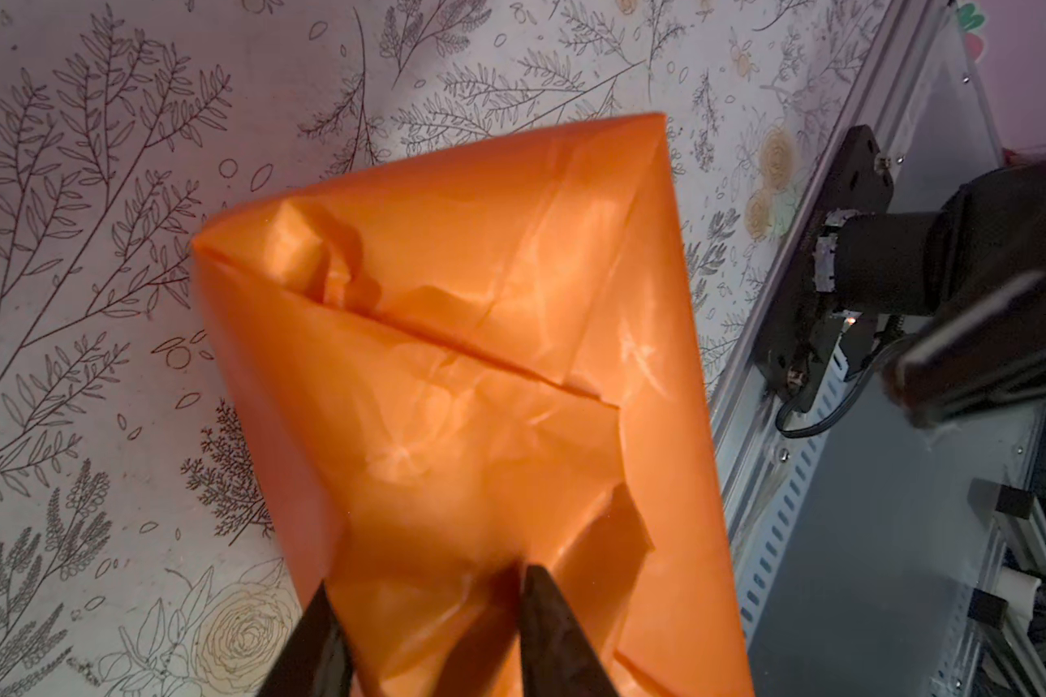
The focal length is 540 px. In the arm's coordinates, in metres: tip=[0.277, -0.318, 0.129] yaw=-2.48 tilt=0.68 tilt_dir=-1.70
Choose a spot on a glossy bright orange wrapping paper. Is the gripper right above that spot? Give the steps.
Glossy bright orange wrapping paper: at (448, 314)
Spot straight below the gripper: (443, 586)
Error right in the picture ≈ -0.008 m
Error up in the picture ≈ 0.045 m
Picture right, in the arm's axes = (cos(yaw), sin(yaw)) = (cos(-2.48), sin(-2.48)) = (-0.789, -0.614)
Picture up, in the arm's axes = (-sin(yaw), cos(yaw)) = (0.614, -0.789)
Move = error right × picture right + error up × picture up = -0.008 × (-0.789, -0.614) + 0.045 × (0.614, -0.789) = (0.034, -0.031) m
Target = tip + move = (0.277, -0.318) + (0.034, -0.031) = (0.311, -0.349) m
Length of the move = √(0.034² + (-0.031)²) = 0.046 m
Lined up (within 0.02 m)? 0.046 ≥ 0.02, so no
